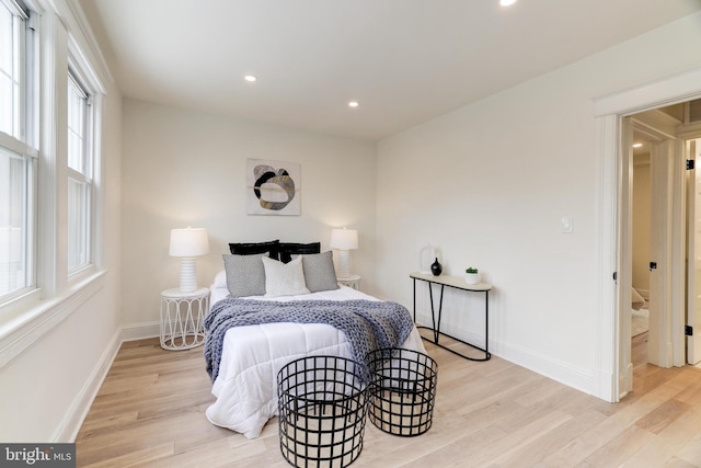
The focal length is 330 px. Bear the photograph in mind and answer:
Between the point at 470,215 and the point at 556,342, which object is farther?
the point at 470,215

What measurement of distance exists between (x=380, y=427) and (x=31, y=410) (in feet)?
5.20

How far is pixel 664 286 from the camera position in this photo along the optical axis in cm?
284

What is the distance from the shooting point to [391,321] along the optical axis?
8.04ft

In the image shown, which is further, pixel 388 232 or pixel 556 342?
pixel 388 232

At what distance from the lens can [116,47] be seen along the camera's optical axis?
7.64 ft

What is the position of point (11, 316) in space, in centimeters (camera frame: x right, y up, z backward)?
(-134, -33, -129)

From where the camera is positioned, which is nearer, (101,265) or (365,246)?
(101,265)

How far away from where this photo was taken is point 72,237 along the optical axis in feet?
7.33

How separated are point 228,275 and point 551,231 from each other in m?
2.91

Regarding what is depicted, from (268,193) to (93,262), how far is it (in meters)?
1.97

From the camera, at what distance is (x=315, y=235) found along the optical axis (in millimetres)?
4367

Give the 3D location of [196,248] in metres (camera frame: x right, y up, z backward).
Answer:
(-1.53, -0.14, -3.22)

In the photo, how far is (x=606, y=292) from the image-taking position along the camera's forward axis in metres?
2.30

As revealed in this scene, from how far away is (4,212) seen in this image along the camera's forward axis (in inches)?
53.1

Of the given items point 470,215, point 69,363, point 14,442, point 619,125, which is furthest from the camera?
point 470,215

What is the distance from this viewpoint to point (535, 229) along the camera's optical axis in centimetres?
277

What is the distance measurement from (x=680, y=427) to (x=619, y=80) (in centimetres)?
226

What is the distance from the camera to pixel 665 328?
2852 mm

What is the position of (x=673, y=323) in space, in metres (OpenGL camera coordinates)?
(2.85, -0.79, -2.87)

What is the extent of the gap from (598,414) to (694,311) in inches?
66.7

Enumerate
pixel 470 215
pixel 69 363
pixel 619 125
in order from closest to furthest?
pixel 69 363 < pixel 619 125 < pixel 470 215

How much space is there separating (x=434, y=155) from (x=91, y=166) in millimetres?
3271
